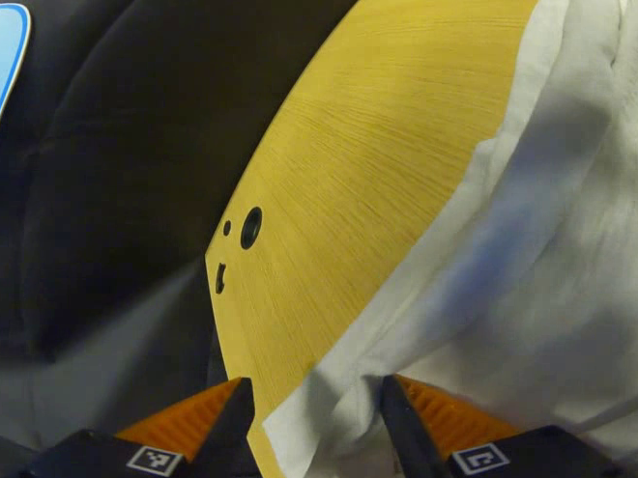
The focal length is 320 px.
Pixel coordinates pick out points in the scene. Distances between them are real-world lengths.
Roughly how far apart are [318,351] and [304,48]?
420 mm

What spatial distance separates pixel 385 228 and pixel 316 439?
14.7cm

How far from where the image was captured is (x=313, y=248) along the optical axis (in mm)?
233

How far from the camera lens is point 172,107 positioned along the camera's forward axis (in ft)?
1.012

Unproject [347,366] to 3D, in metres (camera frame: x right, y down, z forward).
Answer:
(0.016, 0.078, 0.153)

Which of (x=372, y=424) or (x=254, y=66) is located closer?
(x=372, y=424)

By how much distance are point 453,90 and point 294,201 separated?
178 mm

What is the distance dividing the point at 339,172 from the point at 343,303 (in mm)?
115

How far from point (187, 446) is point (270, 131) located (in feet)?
1.400

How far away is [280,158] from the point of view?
0.348 metres

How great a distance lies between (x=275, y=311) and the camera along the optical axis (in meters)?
0.251

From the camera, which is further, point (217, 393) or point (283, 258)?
point (283, 258)

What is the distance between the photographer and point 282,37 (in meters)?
0.324

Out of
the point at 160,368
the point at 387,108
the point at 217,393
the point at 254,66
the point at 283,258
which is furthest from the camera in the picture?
the point at 160,368

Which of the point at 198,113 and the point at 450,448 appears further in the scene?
the point at 198,113

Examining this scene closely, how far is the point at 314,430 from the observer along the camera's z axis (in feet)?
0.485

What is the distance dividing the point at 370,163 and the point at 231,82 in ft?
0.840

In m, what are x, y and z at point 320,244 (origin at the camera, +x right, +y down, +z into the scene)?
(0.001, 0.005, 0.228)

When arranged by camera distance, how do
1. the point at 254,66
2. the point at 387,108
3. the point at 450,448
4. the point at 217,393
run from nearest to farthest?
the point at 450,448
the point at 217,393
the point at 387,108
the point at 254,66

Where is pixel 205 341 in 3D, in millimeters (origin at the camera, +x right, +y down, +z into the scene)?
(-214, 219, 525)

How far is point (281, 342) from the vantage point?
0.743 feet

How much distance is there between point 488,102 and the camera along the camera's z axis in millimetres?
133

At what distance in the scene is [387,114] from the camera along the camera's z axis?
0.206 metres
